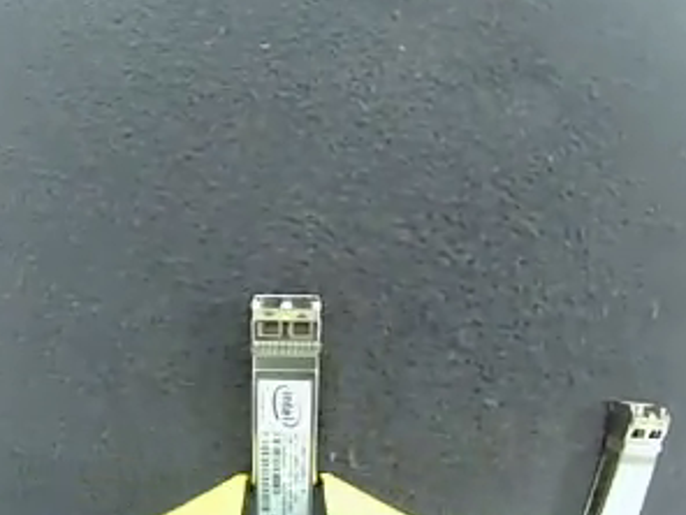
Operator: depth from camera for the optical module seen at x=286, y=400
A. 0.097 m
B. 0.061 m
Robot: A
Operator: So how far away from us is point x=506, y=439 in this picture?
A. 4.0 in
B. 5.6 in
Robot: A
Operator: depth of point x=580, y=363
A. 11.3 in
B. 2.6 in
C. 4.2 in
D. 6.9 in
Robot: C
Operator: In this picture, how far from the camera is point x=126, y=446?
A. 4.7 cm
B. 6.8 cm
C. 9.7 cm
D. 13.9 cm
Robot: C
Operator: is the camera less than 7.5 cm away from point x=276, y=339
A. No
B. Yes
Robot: A
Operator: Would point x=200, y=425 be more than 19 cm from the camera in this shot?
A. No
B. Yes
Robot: A
